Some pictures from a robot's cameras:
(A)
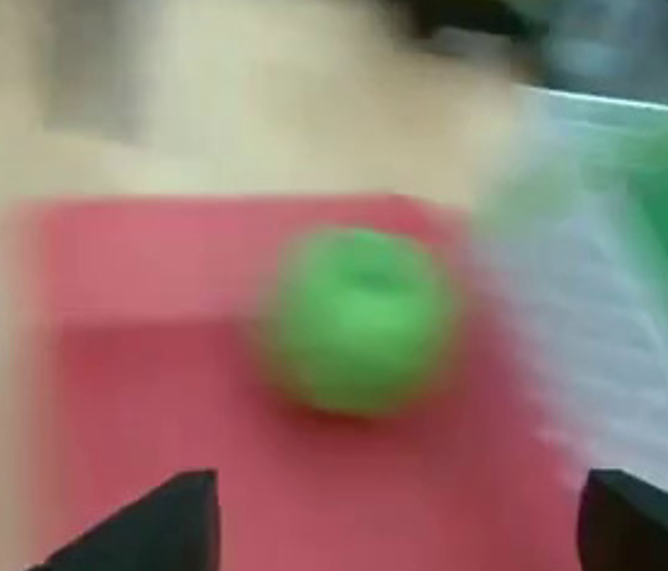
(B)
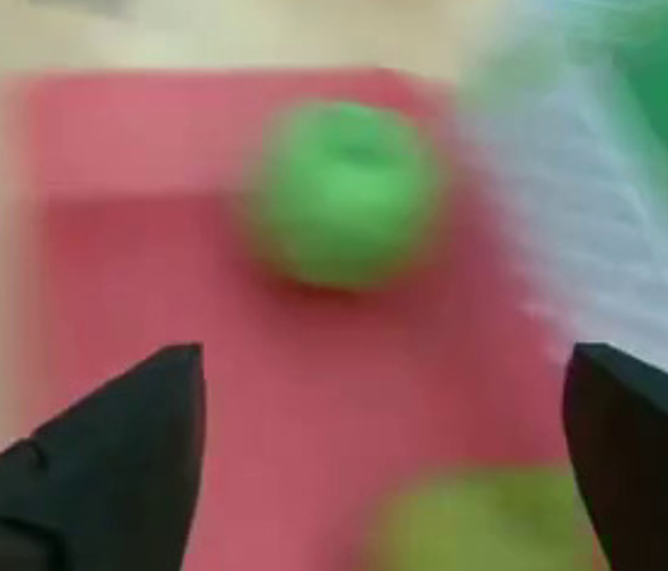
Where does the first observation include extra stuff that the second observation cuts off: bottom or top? Top.
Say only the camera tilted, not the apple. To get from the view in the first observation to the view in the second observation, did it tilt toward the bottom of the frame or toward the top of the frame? Toward the bottom of the frame.
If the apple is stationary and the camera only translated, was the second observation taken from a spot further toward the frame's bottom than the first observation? Yes.
